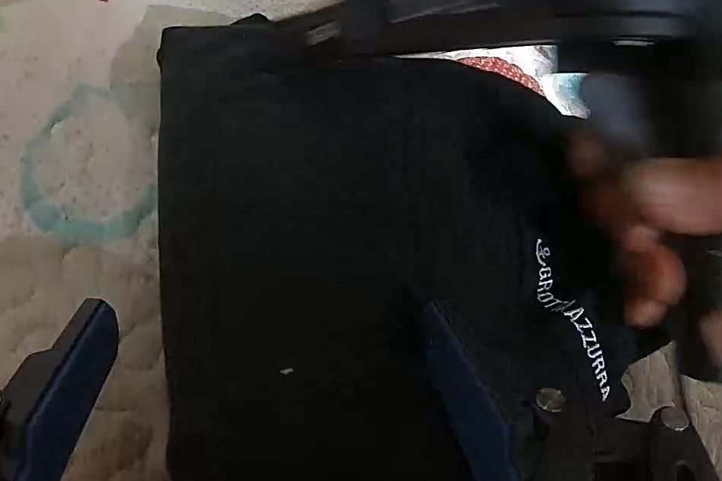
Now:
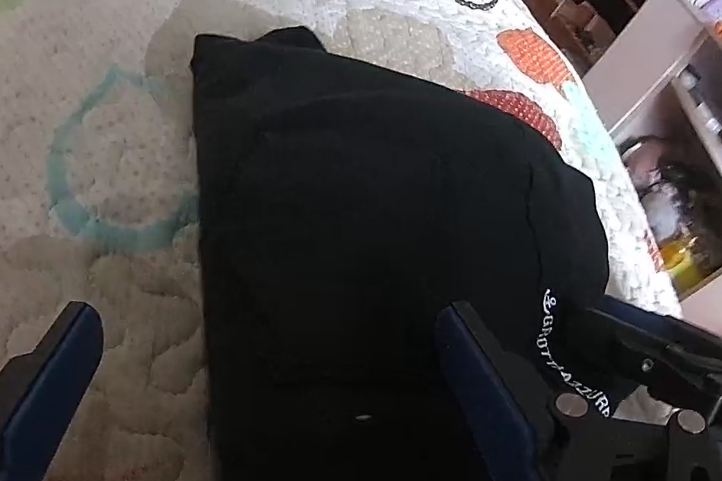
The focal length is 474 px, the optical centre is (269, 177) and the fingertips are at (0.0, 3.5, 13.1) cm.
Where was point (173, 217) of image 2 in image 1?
[137, 207]
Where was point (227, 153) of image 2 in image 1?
[186, 144]
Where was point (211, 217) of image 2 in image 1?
[169, 206]
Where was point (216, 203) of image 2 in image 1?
[174, 192]
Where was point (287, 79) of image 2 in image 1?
[245, 64]
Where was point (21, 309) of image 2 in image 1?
out of view
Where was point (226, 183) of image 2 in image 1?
[184, 172]
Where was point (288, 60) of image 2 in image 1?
[246, 44]
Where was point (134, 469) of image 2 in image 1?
[103, 444]
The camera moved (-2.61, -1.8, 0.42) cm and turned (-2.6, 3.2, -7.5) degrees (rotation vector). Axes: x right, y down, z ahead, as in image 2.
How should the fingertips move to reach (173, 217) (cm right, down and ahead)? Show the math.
In image 1: (137, 207)
Lens distortion: small
Without the rotation = (137, 207) rotated by (2.6, -3.2, 7.5) degrees = (107, 166)
Shift in x = 107 - 173 = -66 px
Pixels from centre = 107 - 269 = -162 px
Depth = (focal length · move right - pixels from centre · move ahead) / shift = (474 · (-2.61) - (-162) · 0.42) / (-66) = (-1237.14 - (-68.04)) / (-66) = -1169.1 / (-66) = 17.7 cm
Right of the camera = (x - centre x) · depth / focal length = (173 - 269) · 17.7 / 474 = -3.6 cm
Down from the camera = (y - centre y) · depth / focal length = (217 - 177) · 17.7 / 474 = 1.5 cm
Offset = (right, down, depth) - fingertips = (-3.6, 1.5, 17.7) - (0.0, 3.5, 13.1) = (-3.6, -2.0, 4.6) cm
Between the fingers? no
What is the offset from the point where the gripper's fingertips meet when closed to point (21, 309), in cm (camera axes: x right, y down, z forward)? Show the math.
In image 1: out of view, so can't triangulate
Estimated depth ≈ 13.1 cm
Right of the camera ≈ -7.9 cm
Down from the camera ≈ 4.2 cm
Offset = (right, down, depth) - fingertips = (-7.9, 4.2, 13.1) - (0.0, 3.5, 13.1) = (-7.9, 0.7, 0.0) cm
Between the fingers? no
